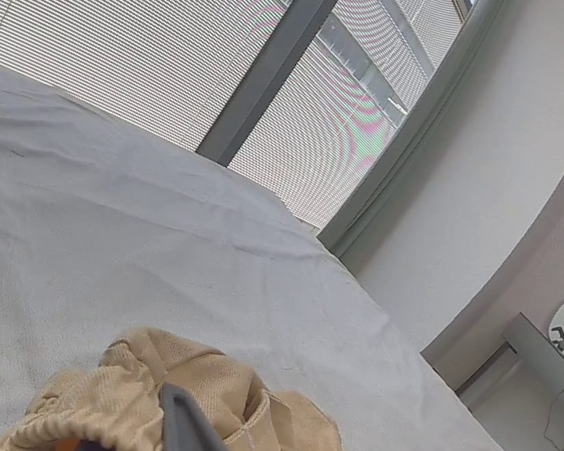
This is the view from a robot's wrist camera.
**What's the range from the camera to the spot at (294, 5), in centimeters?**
141.3 centimeters

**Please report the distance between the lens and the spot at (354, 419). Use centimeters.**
52.5 centimeters

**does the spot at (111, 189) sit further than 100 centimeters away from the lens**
no

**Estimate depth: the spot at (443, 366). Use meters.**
2.245 meters

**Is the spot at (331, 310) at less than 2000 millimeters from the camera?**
yes

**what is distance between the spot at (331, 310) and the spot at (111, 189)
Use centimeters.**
58.5 centimeters

